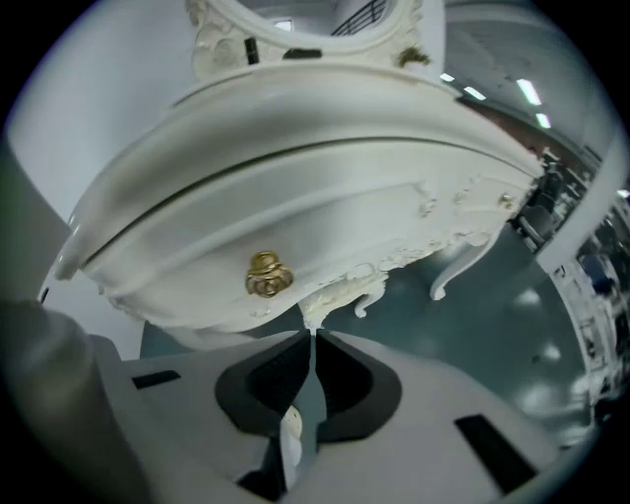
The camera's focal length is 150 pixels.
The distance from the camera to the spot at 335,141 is 6.9 cm.
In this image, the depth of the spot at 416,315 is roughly 55.0 cm.
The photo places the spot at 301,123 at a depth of 5.1 cm.
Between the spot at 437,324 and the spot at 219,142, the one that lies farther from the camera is the spot at 437,324.
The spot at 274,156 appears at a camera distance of 6.4 cm.
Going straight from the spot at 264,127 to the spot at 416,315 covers 75.0 cm.
